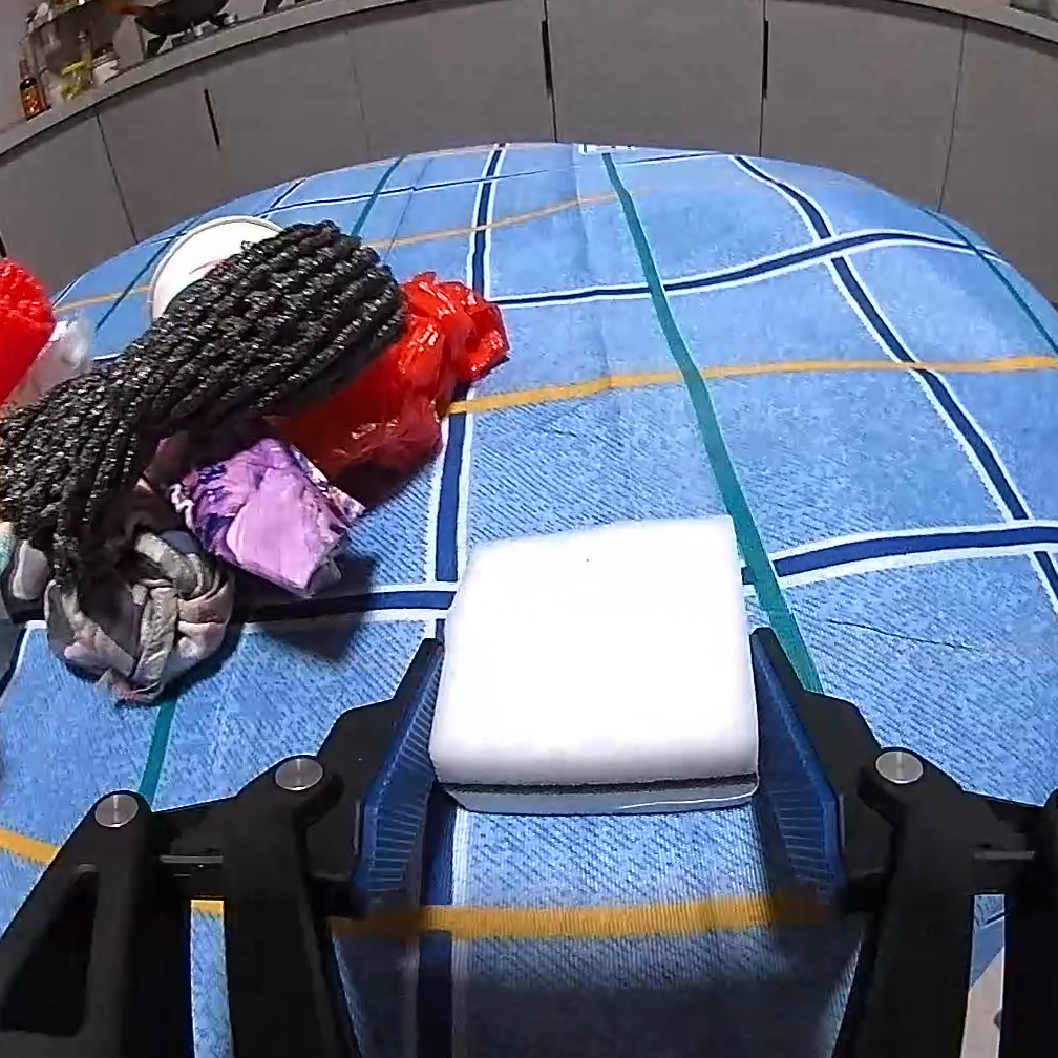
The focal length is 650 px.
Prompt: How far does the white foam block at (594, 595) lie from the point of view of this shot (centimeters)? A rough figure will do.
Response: Around 12 cm

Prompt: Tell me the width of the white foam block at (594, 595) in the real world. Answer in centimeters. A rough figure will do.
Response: Around 5 cm

